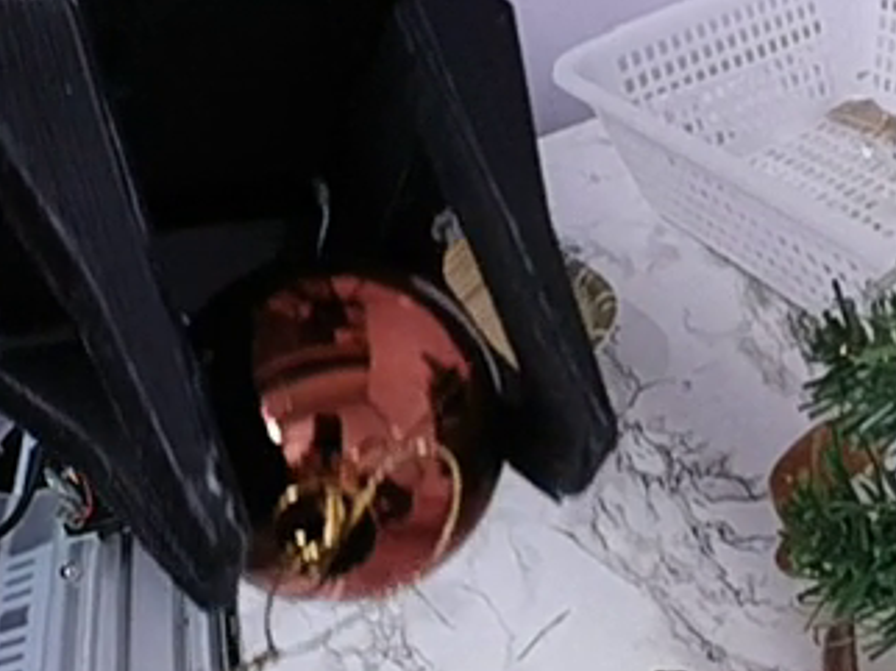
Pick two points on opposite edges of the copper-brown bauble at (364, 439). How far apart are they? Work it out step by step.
Real size ≈ 4.1 cm
Endpoints: (337, 273), (390, 591)
Size in the image = sqrt((390 - 337)^2 + (591 - 273)^2) = 322 px
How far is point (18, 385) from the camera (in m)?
0.128
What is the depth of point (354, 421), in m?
0.108
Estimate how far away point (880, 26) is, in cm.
60.0
